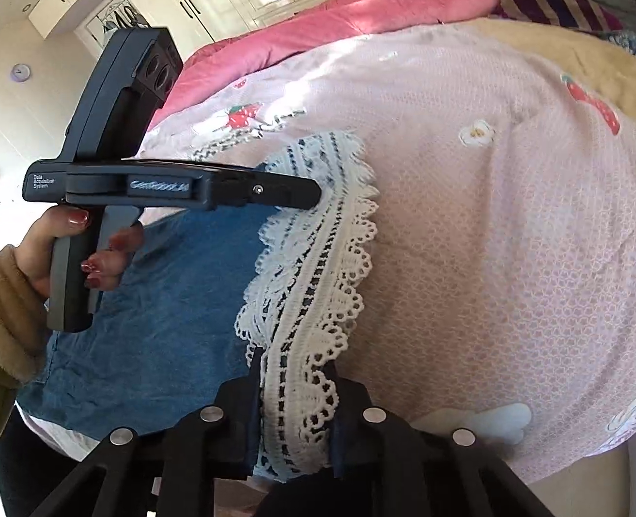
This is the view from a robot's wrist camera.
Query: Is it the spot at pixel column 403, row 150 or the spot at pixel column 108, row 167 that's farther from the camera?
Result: The spot at pixel column 403, row 150.
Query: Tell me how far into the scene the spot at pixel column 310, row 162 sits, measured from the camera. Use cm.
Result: 18.0 cm.
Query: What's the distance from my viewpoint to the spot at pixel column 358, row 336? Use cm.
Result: 13.2 cm.
